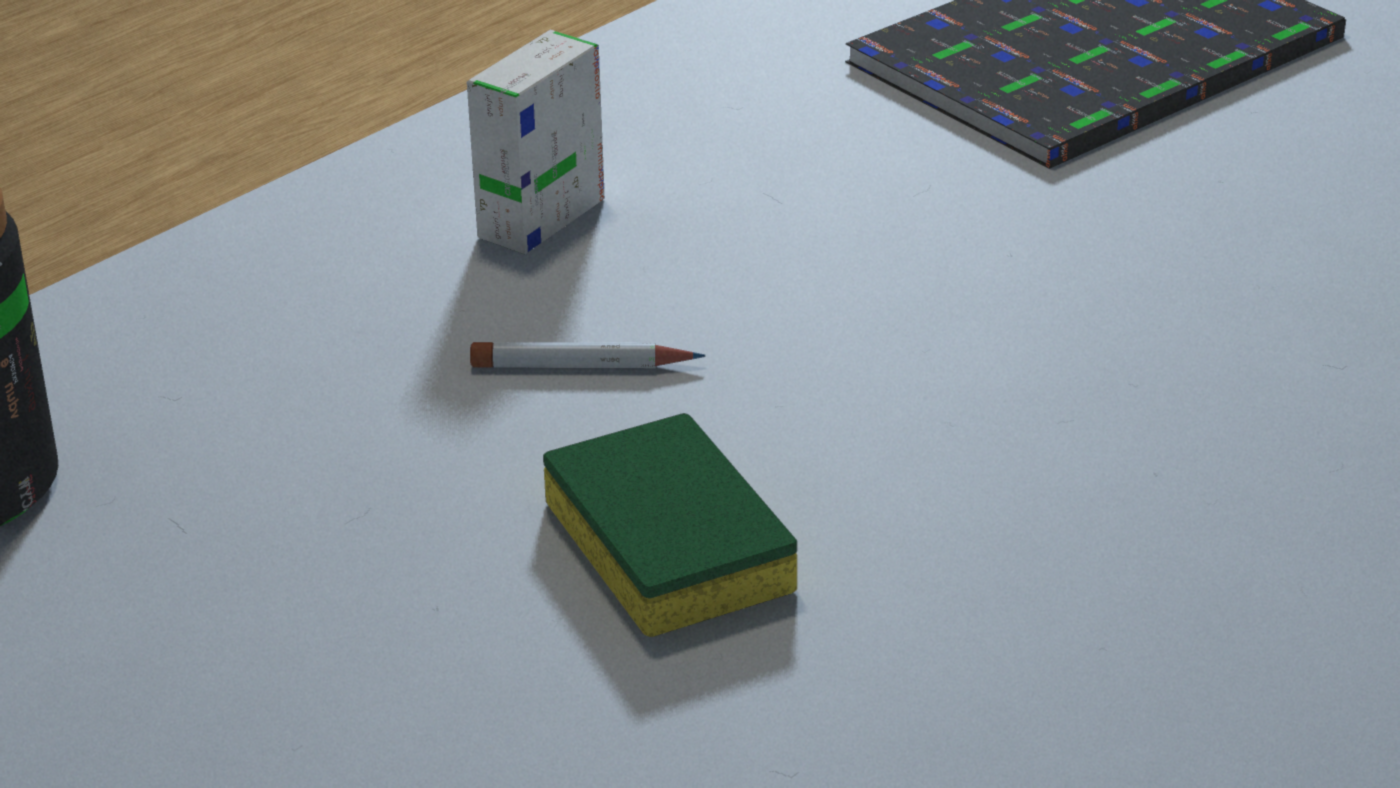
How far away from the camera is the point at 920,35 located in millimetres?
1515

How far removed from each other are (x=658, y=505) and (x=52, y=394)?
0.306 m

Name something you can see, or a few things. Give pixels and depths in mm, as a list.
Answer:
- marker (575, 355): 1258 mm
- book (1084, 62): 1485 mm

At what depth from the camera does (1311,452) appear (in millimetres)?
1201

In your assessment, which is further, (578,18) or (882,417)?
(578,18)

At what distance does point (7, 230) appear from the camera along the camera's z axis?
1.130m

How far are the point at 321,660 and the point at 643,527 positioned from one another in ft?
0.457

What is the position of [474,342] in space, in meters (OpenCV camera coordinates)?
(-0.103, -0.024, 1.264)

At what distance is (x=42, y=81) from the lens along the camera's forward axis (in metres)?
3.444

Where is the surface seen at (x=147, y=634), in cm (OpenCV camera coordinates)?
(-22.2, 9.7, 110.9)

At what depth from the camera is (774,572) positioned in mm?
1111

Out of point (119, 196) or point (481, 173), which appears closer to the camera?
point (481, 173)

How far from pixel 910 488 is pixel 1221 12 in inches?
18.69

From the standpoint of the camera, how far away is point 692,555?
1103 mm

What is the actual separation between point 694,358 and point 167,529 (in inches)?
9.94

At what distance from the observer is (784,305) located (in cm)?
130.8

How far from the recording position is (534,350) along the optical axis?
49.57 inches
